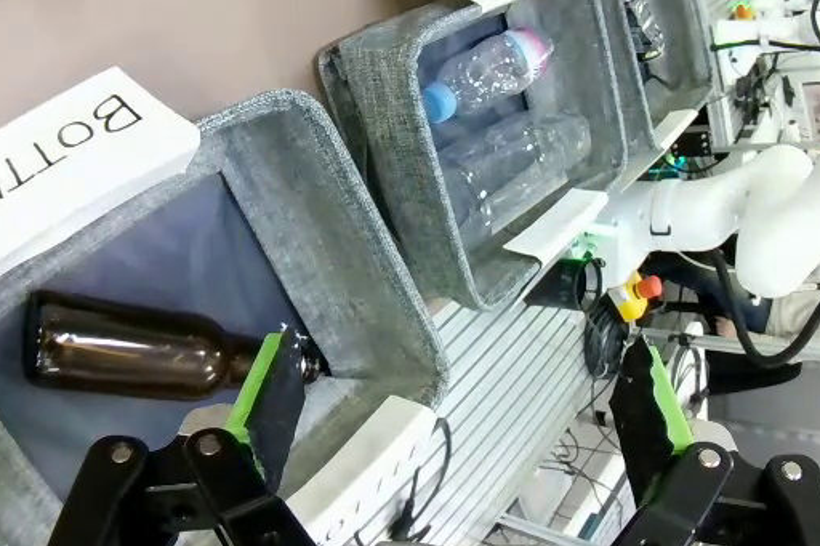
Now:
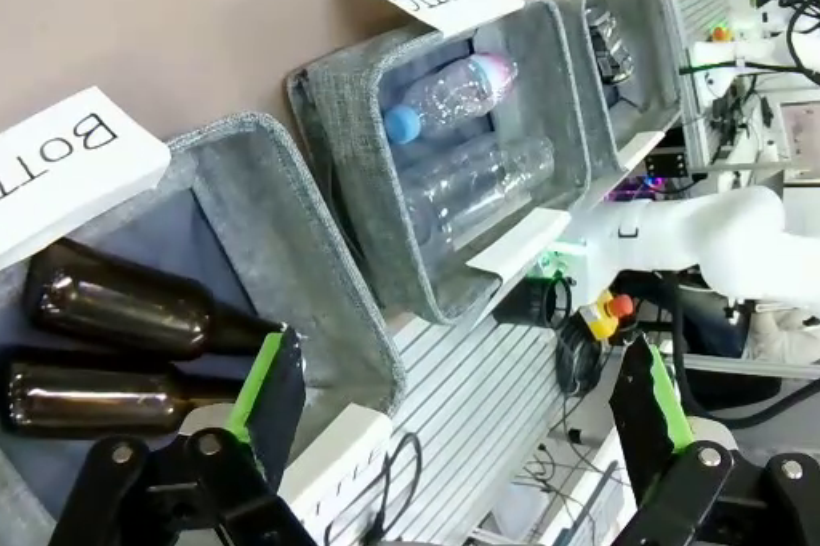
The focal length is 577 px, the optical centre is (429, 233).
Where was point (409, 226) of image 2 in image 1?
[449, 209]
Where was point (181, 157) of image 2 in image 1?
[211, 139]
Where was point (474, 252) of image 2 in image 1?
[512, 235]
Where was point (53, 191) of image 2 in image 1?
[73, 178]
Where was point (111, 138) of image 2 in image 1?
[135, 120]
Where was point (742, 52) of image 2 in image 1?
[765, 30]
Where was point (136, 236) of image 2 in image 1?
[162, 223]
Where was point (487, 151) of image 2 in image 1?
[522, 130]
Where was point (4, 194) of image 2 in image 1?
[19, 183]
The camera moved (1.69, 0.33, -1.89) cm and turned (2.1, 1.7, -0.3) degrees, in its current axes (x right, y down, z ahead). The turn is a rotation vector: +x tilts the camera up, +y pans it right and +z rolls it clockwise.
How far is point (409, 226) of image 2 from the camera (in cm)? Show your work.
Same point in image 1: (449, 209)
Lens distortion: small
With the camera's turn undone = (449, 209) rotated by (-2.1, -1.7, 0.3) degrees = (432, 230)
Shift in x = 432 - 409 = 23 px
Pixels from centre = 432 - 429 = 3 px
Depth = (focal length * move right - pixels from centre * move ahead) / shift = (577 * 1.69 - 3 * (-1.89)) / 23 = (975.13 - (-5.67)) / 23 = 980.8 / 23 = 42.6 cm
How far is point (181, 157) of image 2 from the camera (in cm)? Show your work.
Same point in image 1: (211, 139)
Lens distortion: too large to triangulate
Depth ≈ 35.9 cm
